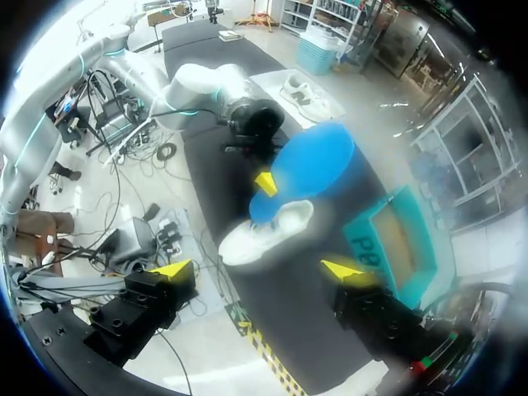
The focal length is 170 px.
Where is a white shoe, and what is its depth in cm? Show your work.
Location: (244, 245)
Opposite edges: (222, 258), (310, 202)
Apparent size = sqrt((310 - 222)^2 + (258 - 202)^2) = 104 px
True size: about 28.0 cm
Distance = focal length * true size / apparent size = 170 * 28.0 / 104 = 45.8 cm
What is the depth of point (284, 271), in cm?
49.7
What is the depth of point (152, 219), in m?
1.14
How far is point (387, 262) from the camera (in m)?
0.37
